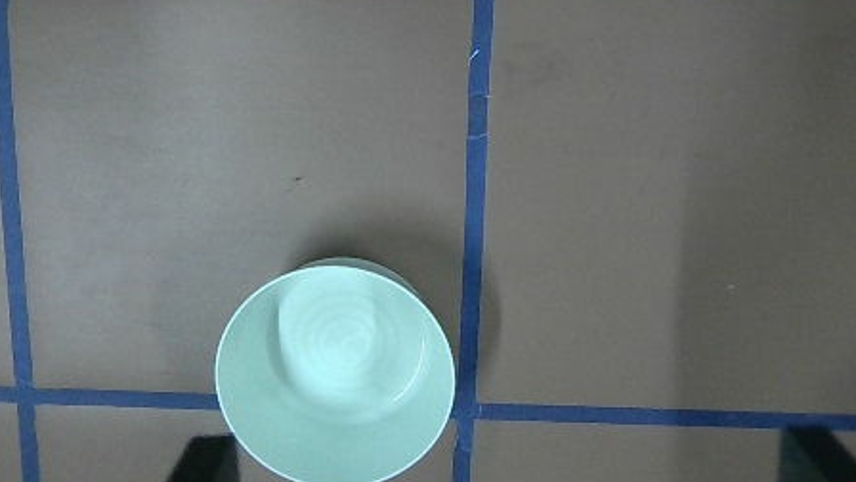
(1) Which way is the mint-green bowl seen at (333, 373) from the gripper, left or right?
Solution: Left.
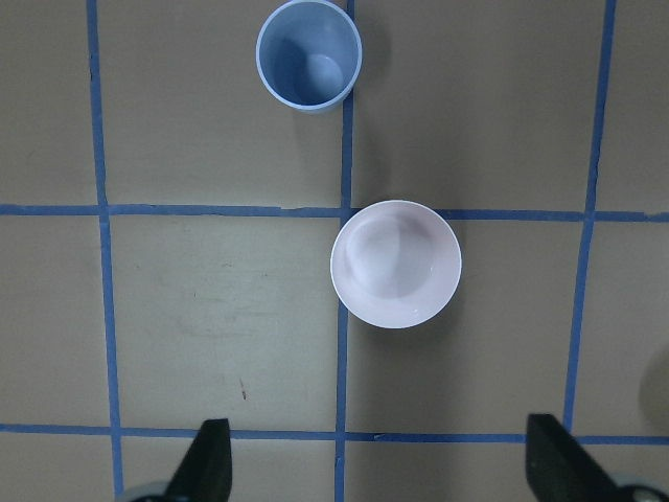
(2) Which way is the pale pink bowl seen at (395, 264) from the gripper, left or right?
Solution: Right.
